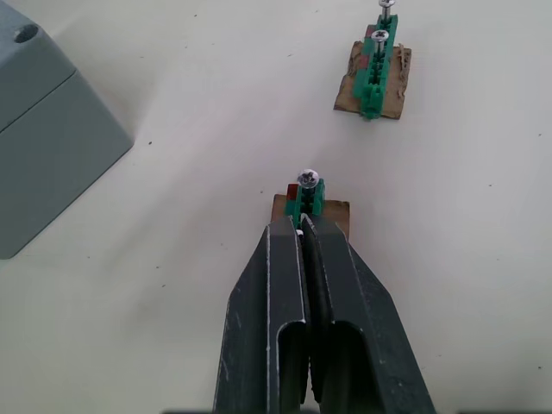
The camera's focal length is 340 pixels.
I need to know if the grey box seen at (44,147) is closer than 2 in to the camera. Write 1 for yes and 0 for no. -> 0
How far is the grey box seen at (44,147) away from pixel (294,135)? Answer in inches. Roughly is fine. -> Roughly 4 in.
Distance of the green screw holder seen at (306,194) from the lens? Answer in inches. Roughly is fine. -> Maybe 5 in.
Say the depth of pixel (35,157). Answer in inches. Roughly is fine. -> It's roughly 5 in from the lens.
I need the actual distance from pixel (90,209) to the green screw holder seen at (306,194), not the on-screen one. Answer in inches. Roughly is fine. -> About 4 in apart.
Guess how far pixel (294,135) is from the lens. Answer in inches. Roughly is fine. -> Somewhere near 6 in.
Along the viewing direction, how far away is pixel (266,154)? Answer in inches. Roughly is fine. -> Around 5 in.
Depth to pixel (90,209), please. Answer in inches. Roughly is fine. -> 6 in from the camera.
